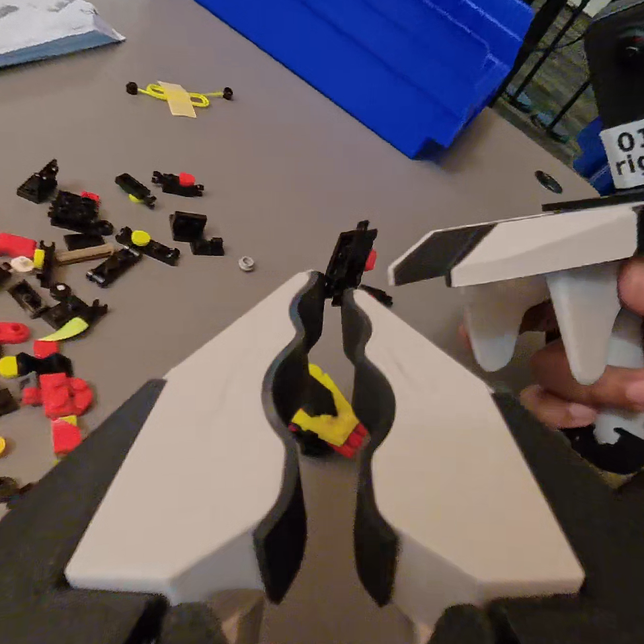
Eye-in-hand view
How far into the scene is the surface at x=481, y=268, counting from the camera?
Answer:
About 150mm
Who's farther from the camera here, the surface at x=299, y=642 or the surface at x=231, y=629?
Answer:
The surface at x=299, y=642
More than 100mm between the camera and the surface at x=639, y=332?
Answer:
Yes
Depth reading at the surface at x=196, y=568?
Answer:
About 65mm
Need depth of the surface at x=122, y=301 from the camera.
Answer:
About 234mm
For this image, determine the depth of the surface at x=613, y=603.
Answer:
About 60mm
